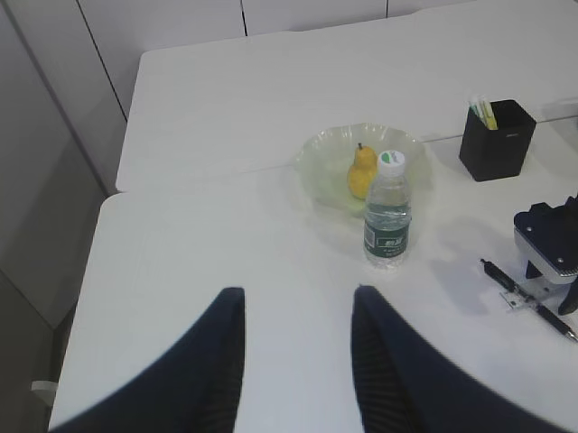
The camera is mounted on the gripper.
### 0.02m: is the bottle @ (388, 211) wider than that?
yep

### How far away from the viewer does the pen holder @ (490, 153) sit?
about 0.691m

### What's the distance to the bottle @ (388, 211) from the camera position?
about 0.546m

